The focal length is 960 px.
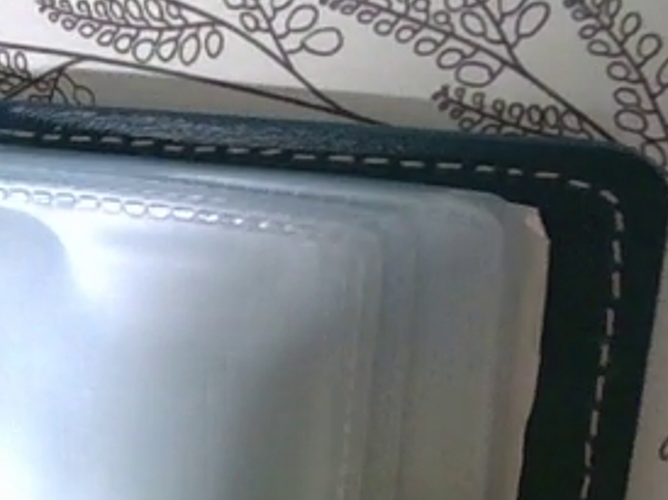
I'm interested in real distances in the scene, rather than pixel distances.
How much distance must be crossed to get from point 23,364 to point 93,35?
0.106ft

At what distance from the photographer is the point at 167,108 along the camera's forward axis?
8.8 centimetres

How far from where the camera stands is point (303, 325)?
0.082 meters

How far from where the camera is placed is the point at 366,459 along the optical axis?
84 millimetres

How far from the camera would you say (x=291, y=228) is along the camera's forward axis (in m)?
0.082

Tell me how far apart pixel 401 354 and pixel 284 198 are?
0.017 m

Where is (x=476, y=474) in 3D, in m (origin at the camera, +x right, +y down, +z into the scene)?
(0.012, 0.019, 0.083)

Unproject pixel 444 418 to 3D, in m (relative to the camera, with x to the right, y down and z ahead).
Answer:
(0.009, 0.014, 0.082)

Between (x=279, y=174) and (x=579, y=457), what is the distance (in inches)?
1.36

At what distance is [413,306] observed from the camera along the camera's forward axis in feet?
0.265

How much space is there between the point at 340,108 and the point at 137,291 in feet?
0.080

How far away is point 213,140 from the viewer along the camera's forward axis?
8.5 centimetres

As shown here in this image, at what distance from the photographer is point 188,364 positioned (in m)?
0.085

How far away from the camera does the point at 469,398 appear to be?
0.082 meters

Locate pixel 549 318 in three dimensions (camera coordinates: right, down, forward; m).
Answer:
(0.017, 0.006, 0.080)

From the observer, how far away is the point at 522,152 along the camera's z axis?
0.080m

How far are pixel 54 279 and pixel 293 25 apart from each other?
0.104 feet
